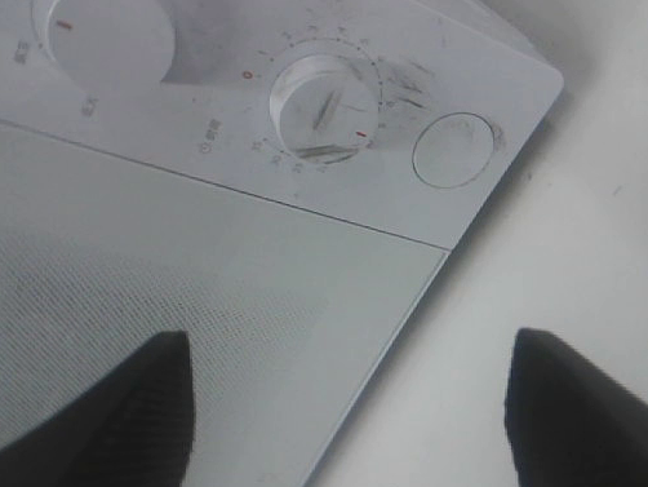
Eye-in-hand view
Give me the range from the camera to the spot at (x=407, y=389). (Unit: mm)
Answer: 331 millimetres
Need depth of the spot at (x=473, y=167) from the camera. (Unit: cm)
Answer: 26.7 centimetres
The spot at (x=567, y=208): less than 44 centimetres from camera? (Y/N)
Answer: Y
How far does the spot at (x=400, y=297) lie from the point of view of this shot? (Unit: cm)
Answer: 30.6 centimetres
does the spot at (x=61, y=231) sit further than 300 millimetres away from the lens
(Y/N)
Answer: N
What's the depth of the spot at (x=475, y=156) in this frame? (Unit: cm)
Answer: 26.4 centimetres
